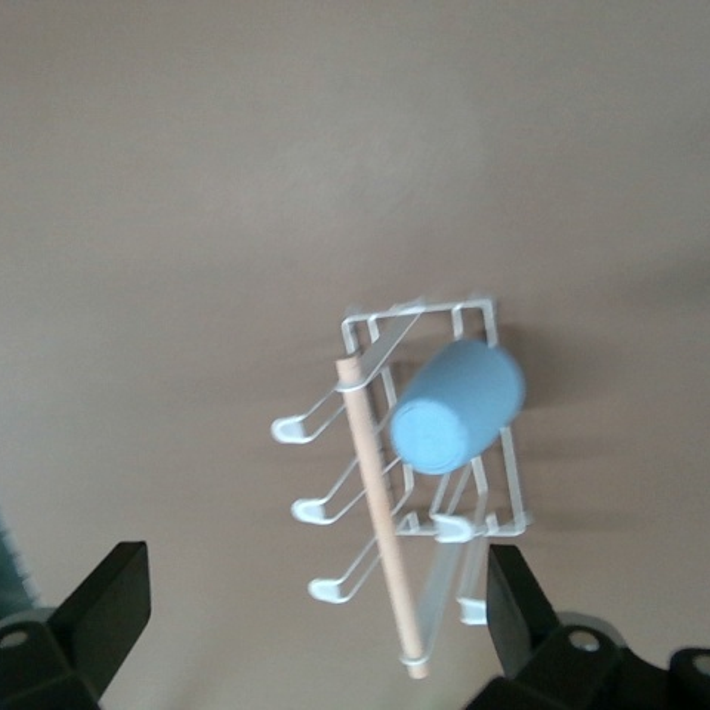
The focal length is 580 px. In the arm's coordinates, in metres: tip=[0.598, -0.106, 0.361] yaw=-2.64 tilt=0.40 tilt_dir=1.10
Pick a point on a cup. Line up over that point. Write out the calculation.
Cup: pixel (454, 408)
Where the gripper would land: (480, 309)
Error right in the image: about 0.005 m (as if seen from straight overhead; perspective puts the point's pixel left of the landing spot)
Error up in the image: about -0.029 m
Image right, in the arm's axes = (cos(yaw), sin(yaw)) = (cos(-2.64), sin(-2.64)) = (-0.877, -0.481)
Image up, in the arm's axes = (-sin(yaw), cos(yaw)) = (0.481, -0.877)
Move = error right * image right + error up * image up = 0.005 * (-0.877, -0.481) + (-0.029) * (0.481, -0.877) = (-0.018, 0.023) m
Goal = tip + move = (0.598, -0.106) + (-0.018, 0.023) = (0.580, -0.083) m
Length of the move = sqrt((-0.018)^2 + 0.023^2) = 0.029 m
Lined up before the move (within 0.02 m)? 0.029 >= 0.02, so no
